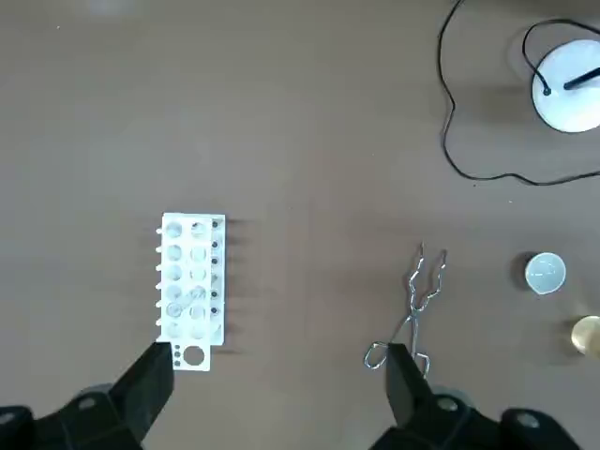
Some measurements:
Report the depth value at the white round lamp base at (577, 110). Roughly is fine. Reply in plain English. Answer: Maybe 22 inches.
